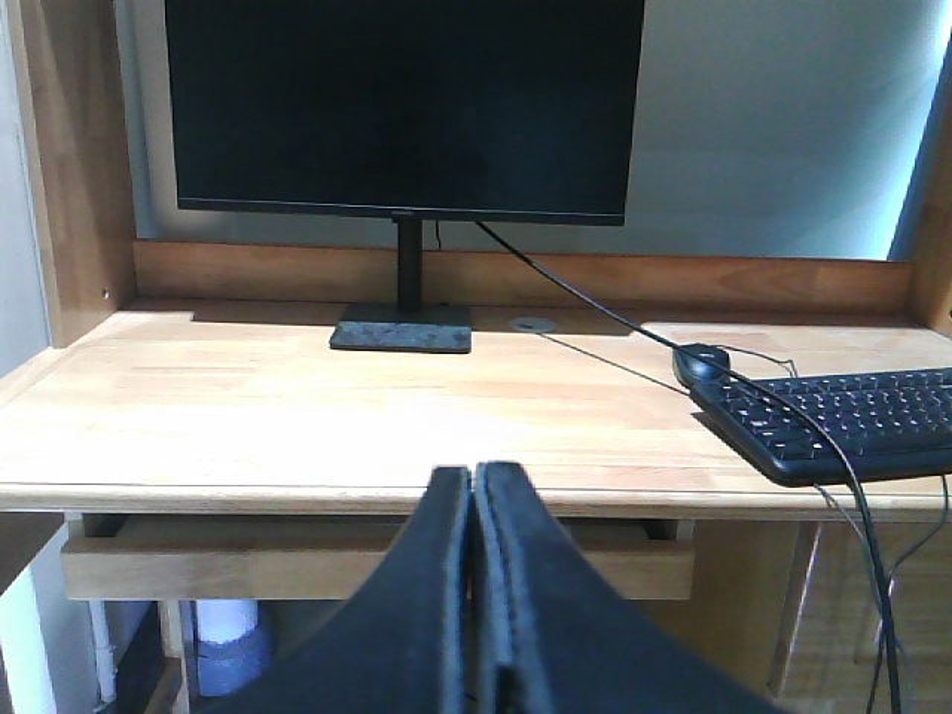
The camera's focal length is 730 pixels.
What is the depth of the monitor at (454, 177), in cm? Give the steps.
True span ≈ 54.1 cm
Edge pixels: (176, 177), (628, 177)
Span in the image = 628 - 176 = 452 px
Depth = focal length * true span / span in the image = 730 * 54.1 / 452 = 87.4 cm
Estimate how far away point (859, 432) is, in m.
0.682
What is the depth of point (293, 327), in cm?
97.3
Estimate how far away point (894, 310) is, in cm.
114.8
